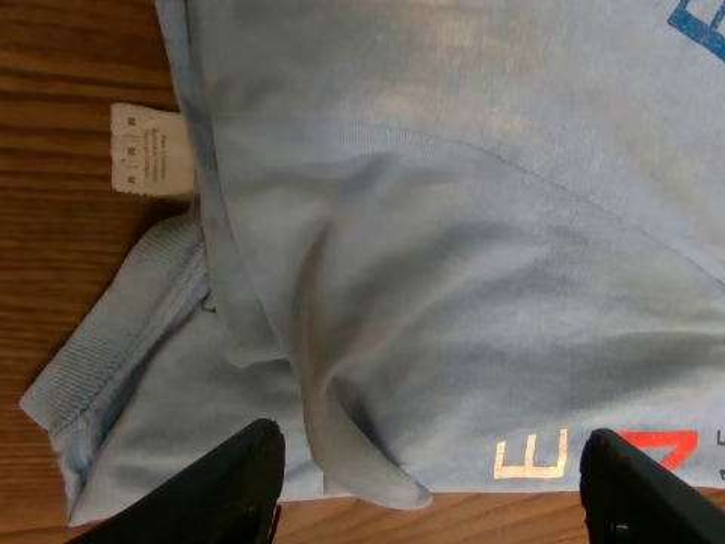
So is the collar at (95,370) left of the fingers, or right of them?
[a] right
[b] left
b
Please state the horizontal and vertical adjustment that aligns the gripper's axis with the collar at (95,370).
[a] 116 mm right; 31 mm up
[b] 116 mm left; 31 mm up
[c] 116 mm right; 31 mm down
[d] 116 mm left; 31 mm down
d
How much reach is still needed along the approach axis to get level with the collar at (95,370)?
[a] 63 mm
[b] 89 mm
a
